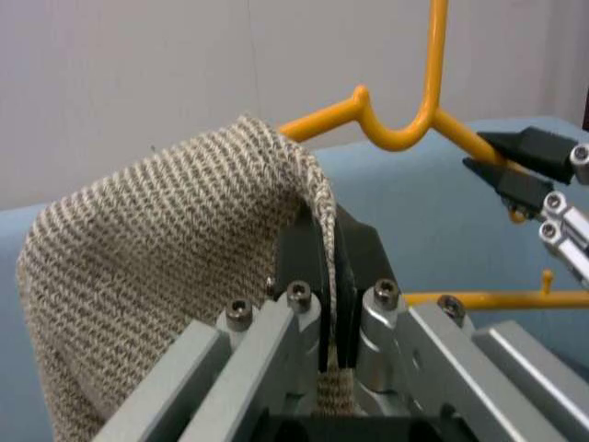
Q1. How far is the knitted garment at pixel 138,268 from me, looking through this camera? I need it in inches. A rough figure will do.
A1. 6 in.

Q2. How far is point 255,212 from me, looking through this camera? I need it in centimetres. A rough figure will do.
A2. 14 cm.

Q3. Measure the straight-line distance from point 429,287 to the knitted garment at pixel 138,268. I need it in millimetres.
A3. 630 mm.

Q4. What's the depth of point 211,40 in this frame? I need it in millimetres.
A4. 609 mm.

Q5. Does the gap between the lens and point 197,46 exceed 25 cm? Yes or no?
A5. Yes.

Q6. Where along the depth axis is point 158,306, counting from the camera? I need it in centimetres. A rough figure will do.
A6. 14 cm.

